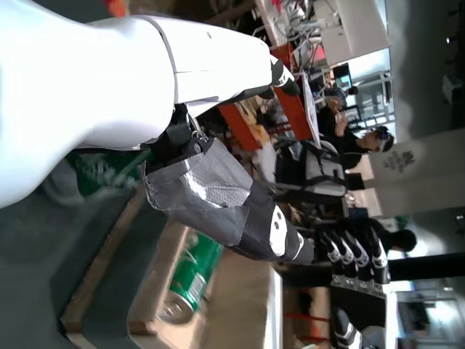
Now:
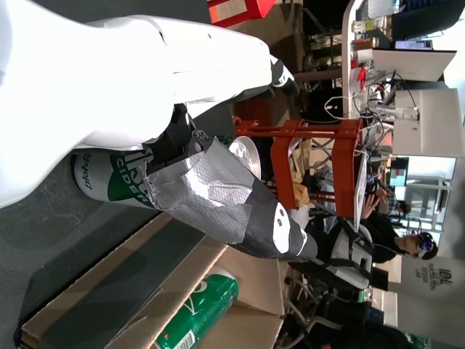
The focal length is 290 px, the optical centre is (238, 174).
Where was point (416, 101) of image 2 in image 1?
[334, 6]
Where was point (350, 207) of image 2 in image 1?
[307, 128]
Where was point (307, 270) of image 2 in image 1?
[292, 198]
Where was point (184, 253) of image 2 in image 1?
[165, 216]
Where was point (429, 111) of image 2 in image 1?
[348, 12]
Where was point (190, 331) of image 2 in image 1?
[198, 274]
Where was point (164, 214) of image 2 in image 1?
[137, 194]
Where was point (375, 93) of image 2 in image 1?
[295, 10]
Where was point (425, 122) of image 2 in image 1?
[347, 24]
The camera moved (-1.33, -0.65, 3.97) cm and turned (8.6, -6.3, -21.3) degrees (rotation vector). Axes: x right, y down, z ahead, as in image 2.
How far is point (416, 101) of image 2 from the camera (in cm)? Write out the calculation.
In image 1: (334, 6)
Lens distortion: small
Without the rotation = (334, 6) rotated by (-8.6, 6.3, 21.3) degrees = (410, 102)
Shift in x = 410 - 416 = -6 px, too small to triangulate
Depth ~ 156.2 cm
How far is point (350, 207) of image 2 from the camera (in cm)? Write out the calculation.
In image 1: (307, 128)
Lens distortion: small
Without the rotation = (307, 128) rotated by (-8.6, 6.3, 21.3) degrees = (345, 205)
Shift in x = 345 - 350 = -5 px, too small to triangulate
Depth ~ 133.4 cm
